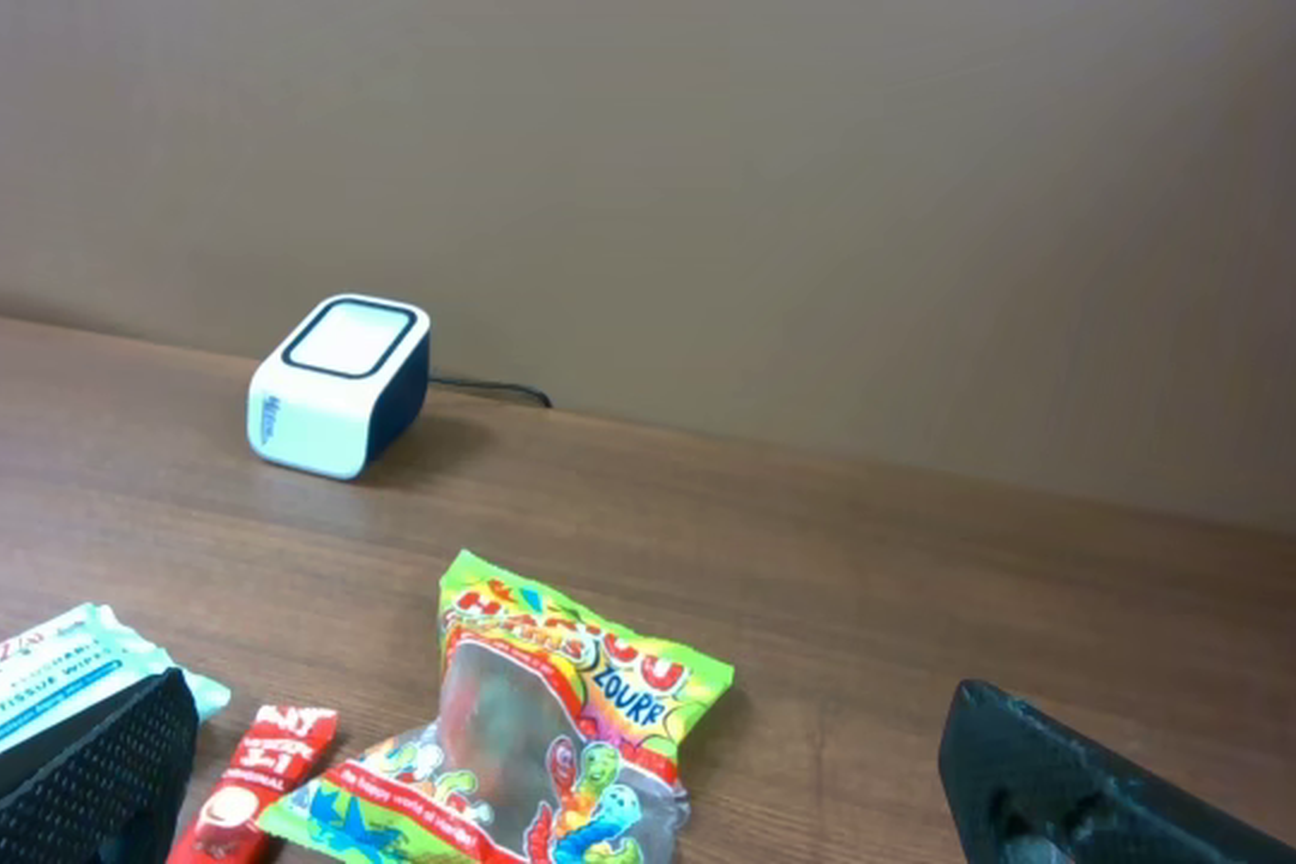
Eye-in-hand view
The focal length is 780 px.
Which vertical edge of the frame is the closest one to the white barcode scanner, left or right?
Left
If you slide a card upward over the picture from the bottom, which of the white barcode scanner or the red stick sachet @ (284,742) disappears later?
The white barcode scanner
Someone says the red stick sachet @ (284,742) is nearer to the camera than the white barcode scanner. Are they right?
Yes
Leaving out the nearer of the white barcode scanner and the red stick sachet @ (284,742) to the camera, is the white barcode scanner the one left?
Yes
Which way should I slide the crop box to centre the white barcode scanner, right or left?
Left
